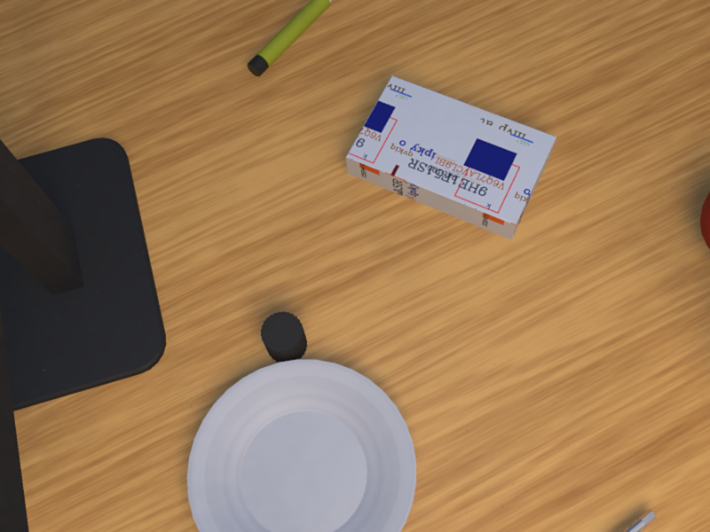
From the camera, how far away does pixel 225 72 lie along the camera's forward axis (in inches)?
30.20

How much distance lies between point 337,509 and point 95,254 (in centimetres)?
28.4

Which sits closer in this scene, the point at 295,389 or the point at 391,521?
the point at 391,521

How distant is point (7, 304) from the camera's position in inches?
26.62

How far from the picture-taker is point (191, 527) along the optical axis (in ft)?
1.999

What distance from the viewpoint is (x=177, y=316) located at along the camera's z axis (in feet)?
2.213

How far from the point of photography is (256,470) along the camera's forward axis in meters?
0.619

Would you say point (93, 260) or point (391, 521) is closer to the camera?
point (391, 521)

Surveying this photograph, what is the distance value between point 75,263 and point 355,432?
0.261 metres

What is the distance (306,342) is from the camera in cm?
65.8

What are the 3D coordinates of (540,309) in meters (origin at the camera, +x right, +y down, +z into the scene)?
(0.145, 0.034, 0.660)

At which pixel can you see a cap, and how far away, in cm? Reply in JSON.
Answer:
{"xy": [284, 337], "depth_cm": 62.9}

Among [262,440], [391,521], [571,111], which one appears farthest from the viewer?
[571,111]

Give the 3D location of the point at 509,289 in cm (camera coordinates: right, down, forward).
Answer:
(12.2, 1.9, 66.8)

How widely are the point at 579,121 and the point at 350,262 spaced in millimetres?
235

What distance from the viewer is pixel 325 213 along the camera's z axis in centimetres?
70.4

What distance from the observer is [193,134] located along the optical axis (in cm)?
74.2

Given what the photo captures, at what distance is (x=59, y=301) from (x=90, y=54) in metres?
0.249
